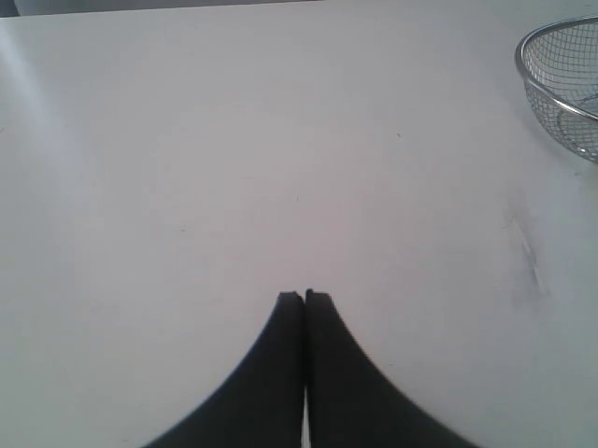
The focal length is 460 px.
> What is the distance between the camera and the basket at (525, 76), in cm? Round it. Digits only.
35
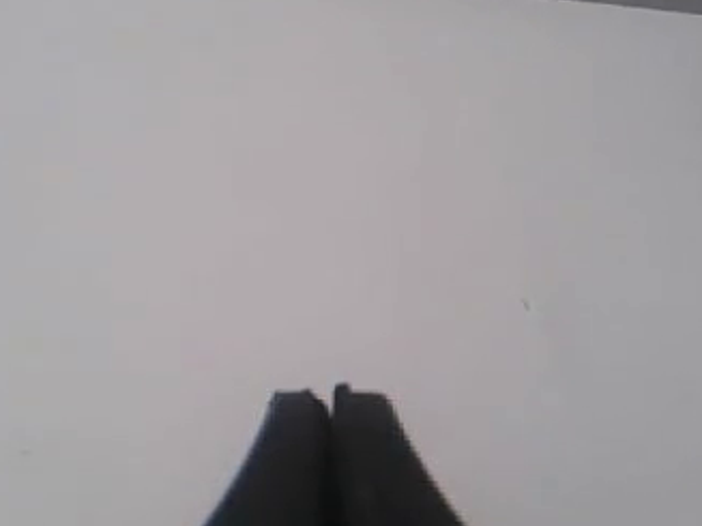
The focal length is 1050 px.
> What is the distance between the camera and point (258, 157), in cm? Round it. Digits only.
49
